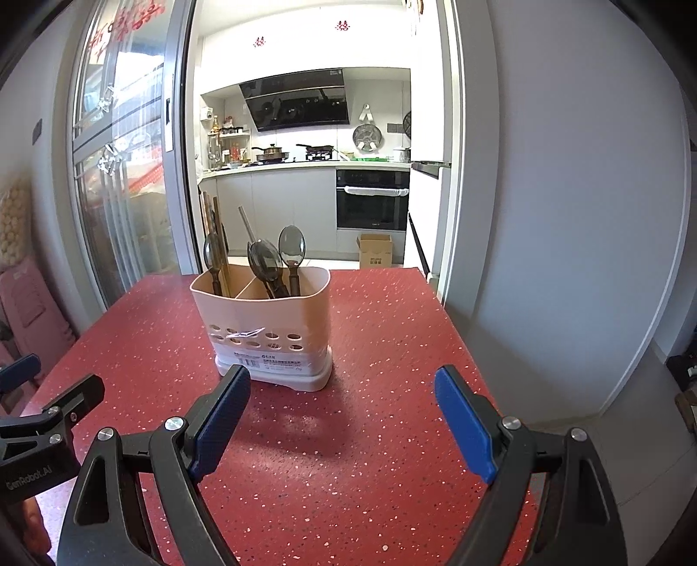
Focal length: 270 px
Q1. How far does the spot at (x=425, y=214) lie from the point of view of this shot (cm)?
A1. Around 77cm.

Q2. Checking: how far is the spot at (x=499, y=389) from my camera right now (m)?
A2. 0.61m from the camera.

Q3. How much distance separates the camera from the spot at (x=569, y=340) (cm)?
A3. The camera is 49cm from the spot at (x=569, y=340).

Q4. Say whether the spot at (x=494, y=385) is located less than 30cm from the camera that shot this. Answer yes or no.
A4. no

